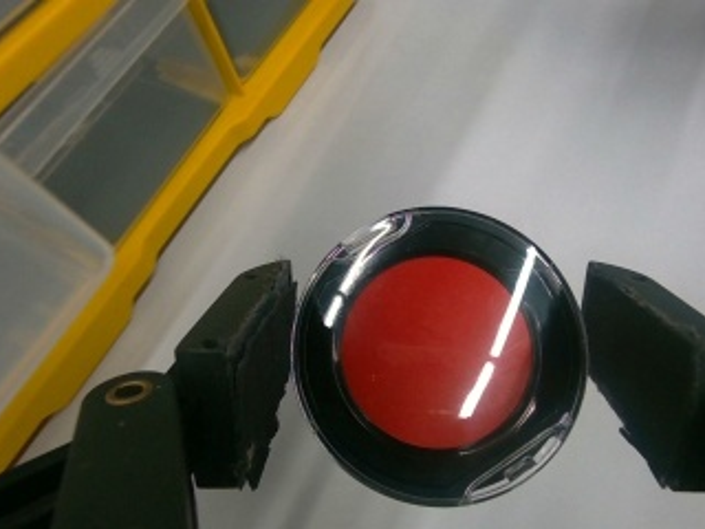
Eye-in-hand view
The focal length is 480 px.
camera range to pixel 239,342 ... 7.1cm
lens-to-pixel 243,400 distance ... 7.1cm
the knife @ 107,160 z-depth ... knife not visible
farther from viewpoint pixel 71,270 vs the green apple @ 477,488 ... no green apple visible
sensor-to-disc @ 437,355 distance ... 8.2cm
